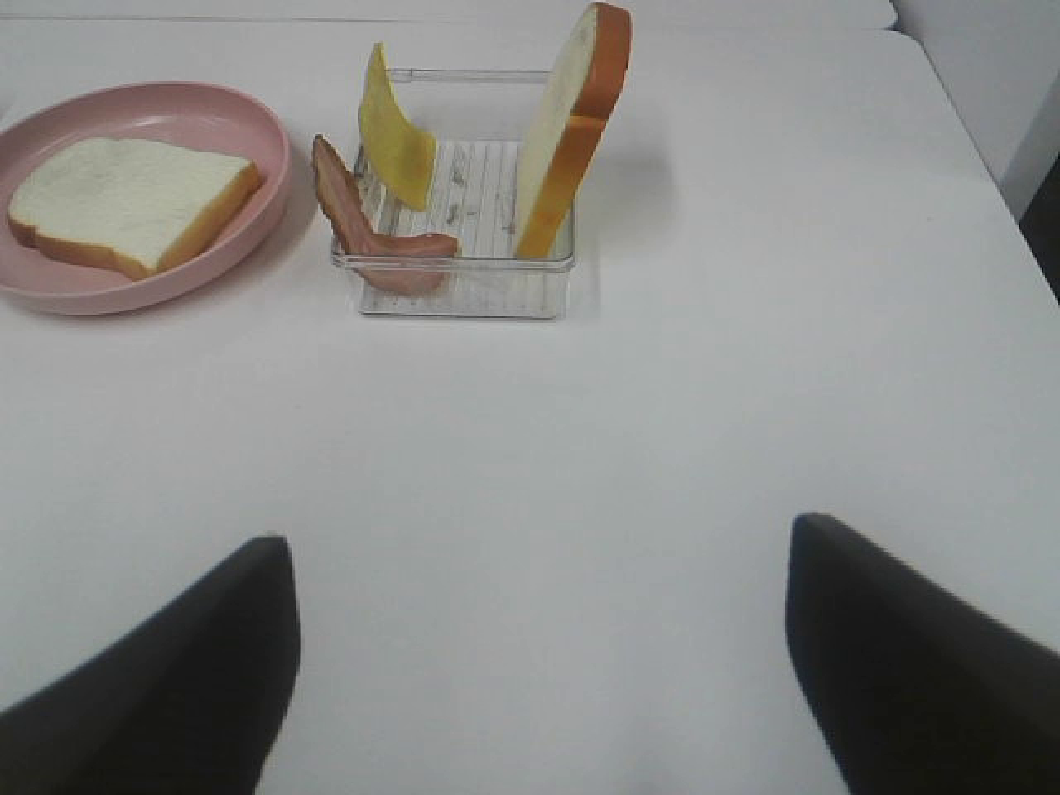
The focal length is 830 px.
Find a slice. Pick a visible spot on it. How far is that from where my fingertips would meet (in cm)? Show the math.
Where the fingertips would meet: pixel (531, 582), depth ≈ 12.0 cm
Slice: pixel (130, 206), depth ≈ 50.2 cm
Ahead = object depth - fingertip depth = 50.2 - 12.0 = 38.2 cm
Right of the fingertips ≈ -24.1 cm
Down from the fingertips ≈ -12.8 cm
Distance = √(ahead² + right² + down²) = √(38.2² + (-24.1)² + (-12.8)²) = 46.9 cm
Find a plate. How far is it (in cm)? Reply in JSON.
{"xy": [189, 115], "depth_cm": 58.3}
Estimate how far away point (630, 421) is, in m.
0.427
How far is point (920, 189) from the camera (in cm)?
54.4
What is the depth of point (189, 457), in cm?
41.6
